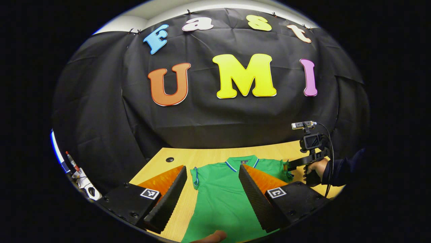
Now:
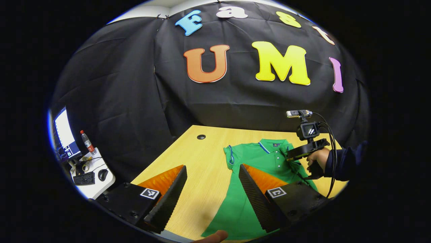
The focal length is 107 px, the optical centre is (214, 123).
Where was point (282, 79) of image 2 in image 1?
[244, 94]
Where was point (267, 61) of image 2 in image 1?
[228, 77]
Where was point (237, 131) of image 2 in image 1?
[204, 151]
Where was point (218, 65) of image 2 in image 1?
[179, 86]
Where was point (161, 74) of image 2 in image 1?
[128, 97]
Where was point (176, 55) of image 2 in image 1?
[141, 77]
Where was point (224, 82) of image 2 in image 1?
[186, 104]
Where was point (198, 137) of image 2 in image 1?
[167, 159]
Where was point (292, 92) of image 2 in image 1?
[257, 106]
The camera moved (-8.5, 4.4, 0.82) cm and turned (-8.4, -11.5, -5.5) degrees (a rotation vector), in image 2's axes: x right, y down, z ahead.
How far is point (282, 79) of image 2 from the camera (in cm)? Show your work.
In image 1: (244, 94)
Lens distortion: too large to triangulate
Estimated depth: about 45.9 cm
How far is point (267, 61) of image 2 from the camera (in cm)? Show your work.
In image 1: (228, 77)
Lens distortion: too large to triangulate
Estimated depth: about 45.2 cm
